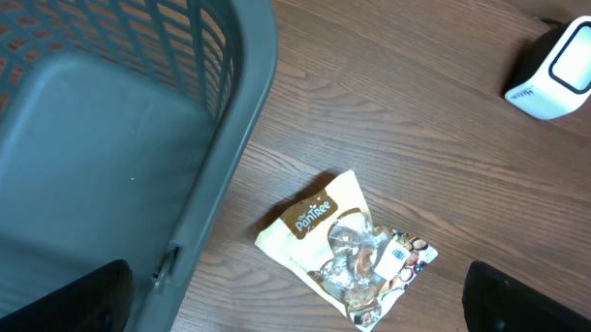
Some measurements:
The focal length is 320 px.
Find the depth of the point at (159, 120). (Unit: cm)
40.3 cm.

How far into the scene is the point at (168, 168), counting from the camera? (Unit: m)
0.402 m.

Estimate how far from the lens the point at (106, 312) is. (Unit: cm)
8.3 cm.

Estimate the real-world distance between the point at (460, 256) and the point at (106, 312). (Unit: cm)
50.5 cm.

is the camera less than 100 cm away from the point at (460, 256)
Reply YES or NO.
YES.

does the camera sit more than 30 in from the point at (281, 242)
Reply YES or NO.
NO.

